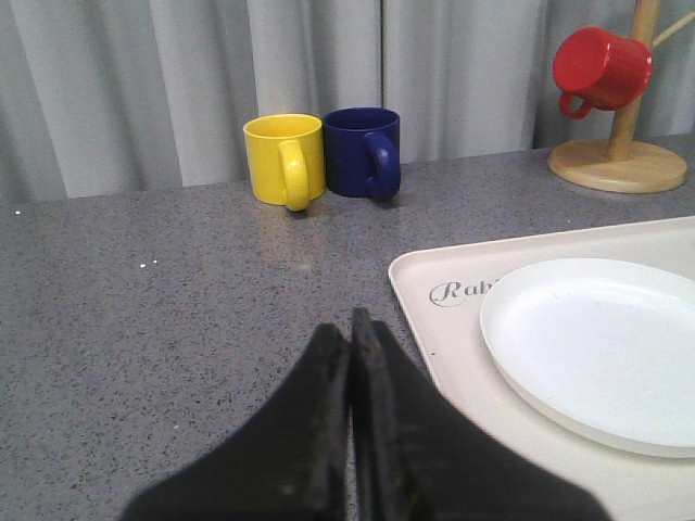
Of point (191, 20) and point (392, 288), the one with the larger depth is point (191, 20).
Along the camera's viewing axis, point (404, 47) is 61.9 cm out.
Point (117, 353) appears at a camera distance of 39.4 cm.
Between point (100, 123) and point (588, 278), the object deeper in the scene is point (100, 123).
